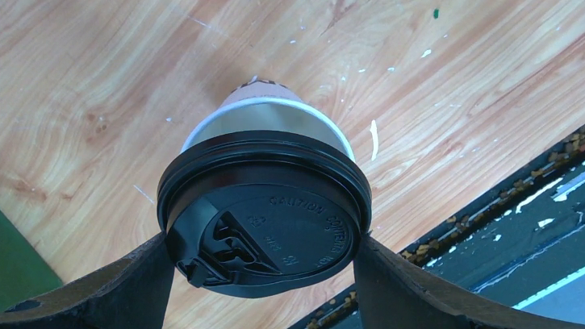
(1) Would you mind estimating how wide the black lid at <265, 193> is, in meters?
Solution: ~0.081 m.
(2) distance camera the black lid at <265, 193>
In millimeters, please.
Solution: ~116 mm.
